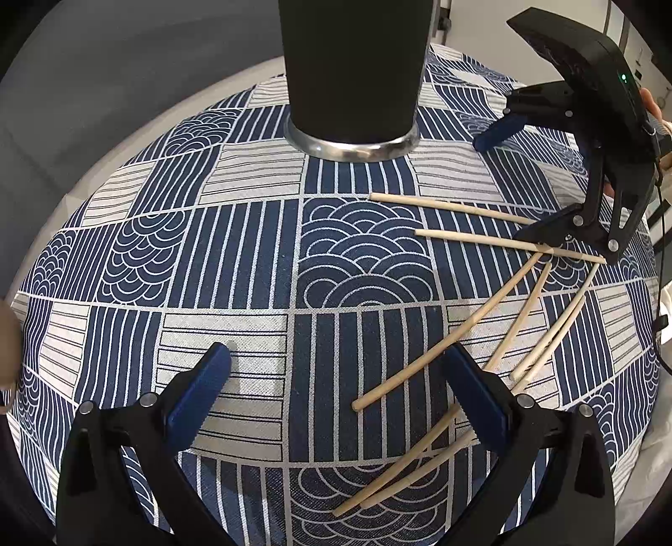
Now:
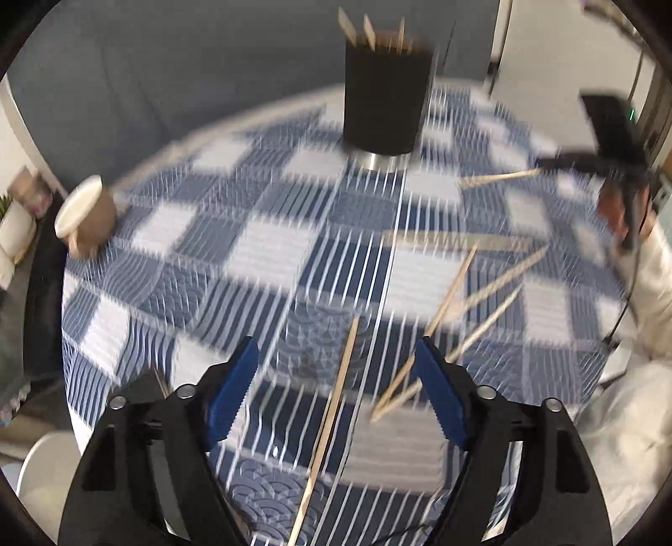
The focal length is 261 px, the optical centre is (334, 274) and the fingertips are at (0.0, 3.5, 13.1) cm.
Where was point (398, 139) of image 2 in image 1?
[386, 115]
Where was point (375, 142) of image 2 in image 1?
[346, 126]
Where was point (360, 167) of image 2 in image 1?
[333, 162]
